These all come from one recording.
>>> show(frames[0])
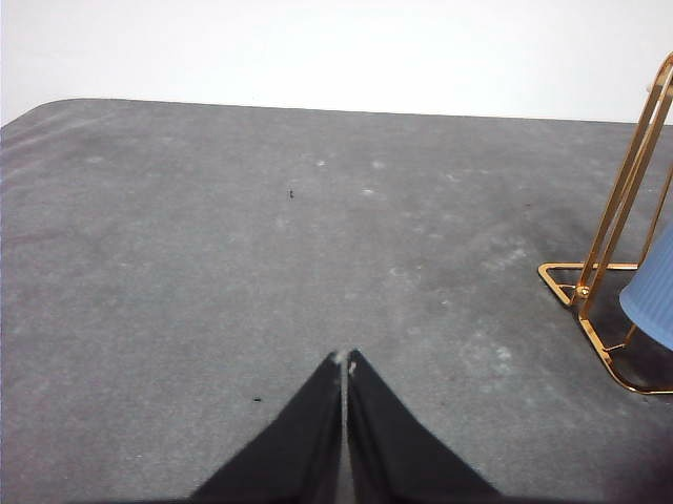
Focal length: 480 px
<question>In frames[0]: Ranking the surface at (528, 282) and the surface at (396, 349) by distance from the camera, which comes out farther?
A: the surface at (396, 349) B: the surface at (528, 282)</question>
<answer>B</answer>
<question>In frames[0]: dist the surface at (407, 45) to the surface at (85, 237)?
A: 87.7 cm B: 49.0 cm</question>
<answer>B</answer>
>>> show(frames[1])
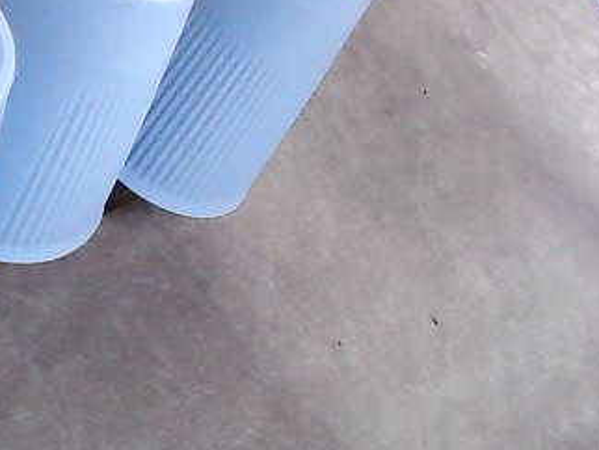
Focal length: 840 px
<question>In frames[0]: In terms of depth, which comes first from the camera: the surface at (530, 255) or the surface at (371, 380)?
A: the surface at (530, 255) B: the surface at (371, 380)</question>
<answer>B</answer>
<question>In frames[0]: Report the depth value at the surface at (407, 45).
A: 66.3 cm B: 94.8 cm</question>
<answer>A</answer>
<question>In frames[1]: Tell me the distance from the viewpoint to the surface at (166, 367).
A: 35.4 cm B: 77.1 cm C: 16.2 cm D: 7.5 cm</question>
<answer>A</answer>
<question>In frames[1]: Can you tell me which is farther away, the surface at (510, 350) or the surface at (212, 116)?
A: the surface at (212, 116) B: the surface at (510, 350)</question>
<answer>B</answer>
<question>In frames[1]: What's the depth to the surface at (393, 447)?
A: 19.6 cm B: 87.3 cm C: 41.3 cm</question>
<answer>C</answer>
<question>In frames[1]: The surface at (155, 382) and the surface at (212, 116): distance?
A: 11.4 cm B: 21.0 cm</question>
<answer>A</answer>
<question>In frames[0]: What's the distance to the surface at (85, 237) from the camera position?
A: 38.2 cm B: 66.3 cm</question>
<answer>A</answer>
